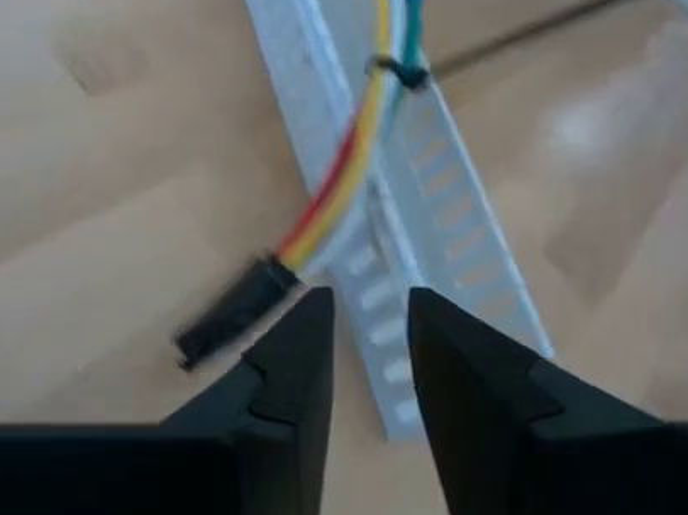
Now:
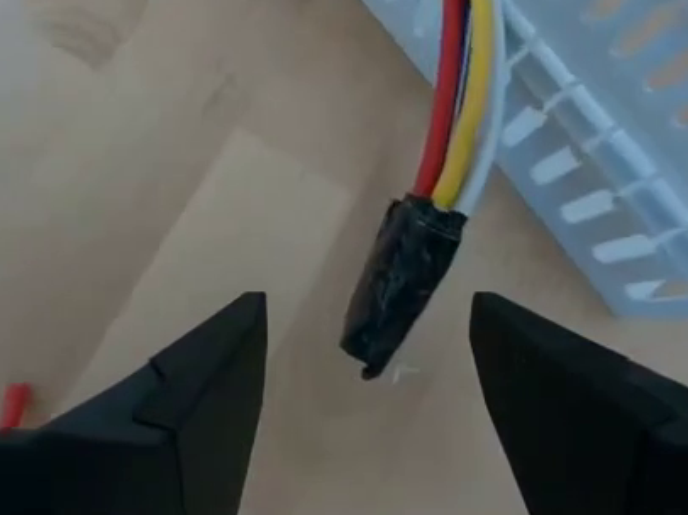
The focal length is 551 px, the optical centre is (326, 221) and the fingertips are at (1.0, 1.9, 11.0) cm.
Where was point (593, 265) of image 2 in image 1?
[382, 384]
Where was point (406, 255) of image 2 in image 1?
[250, 290]
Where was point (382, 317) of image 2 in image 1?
[213, 327]
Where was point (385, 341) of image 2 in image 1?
[206, 345]
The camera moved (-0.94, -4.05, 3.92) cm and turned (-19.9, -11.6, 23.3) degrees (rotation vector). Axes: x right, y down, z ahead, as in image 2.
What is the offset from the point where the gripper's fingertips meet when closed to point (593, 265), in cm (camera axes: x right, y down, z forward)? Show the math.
Match in image 1: (382, 384)
Lens distortion: small
With the camera's turn undone = (382, 384) rotated by (19.9, 11.6, -23.3) degrees = (516, 137)
Shift in y = 137 - 265 = -128 px
Pixels from centre = 137 - 221 = -84 px
Depth = (focal length * move down - pixels from centre * move ahead) / shift = (551 * (-4.05) - (-84) * 3.92) / (-128) = (-2231.55 - (-329.28)) / (-128) = -1902.27 / (-128) = 14.9 cm
Right of the camera = (x - centre x) * depth / focal length = (593 - 326) * 14.9 / 551 = 7.2 cm
Down from the camera = (y - centre y) * depth / focal length = (265 - 221) * 14.9 / 551 = 1.2 cm
Offset = (right, down, depth) - fingertips = (7.2, 1.2, 14.9) - (1.0, 1.9, 11.0) = (6.2, -0.7, 3.9) cm
Would closing now pinch that exact spot? no
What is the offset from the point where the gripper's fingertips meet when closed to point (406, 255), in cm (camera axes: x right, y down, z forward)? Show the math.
Match in image 1: (250, 290)
Lens distortion: small
With the camera's turn undone = (250, 290) rotated by (19.9, 11.6, -23.3) degrees = (354, 103)
Shift in y = 103 - 255 = -152 px
Pixels from centre = 103 - 221 = -118 px
Depth = (focal length * move down - pixels from centre * move ahead) / shift = (551 * (-4.05) - (-118) * 3.92) / (-152) = (-2231.55 - (-462.56)) / (-152) = -1768.99 / (-152) = 11.6 cm
Right of the camera = (x - centre x) * depth / focal length = (406 - 326) * 11.6 / 551 = 1.7 cm
Down from the camera = (y - centre y) * depth / focal length = (255 - 221) * 11.6 / 551 = 0.7 cm
Offset = (right, down, depth) - fingertips = (1.7, 0.7, 11.6) - (1.0, 1.9, 11.0) = (0.7, -1.2, 0.6) cm
Would closing now pinch that exact spot? maybe
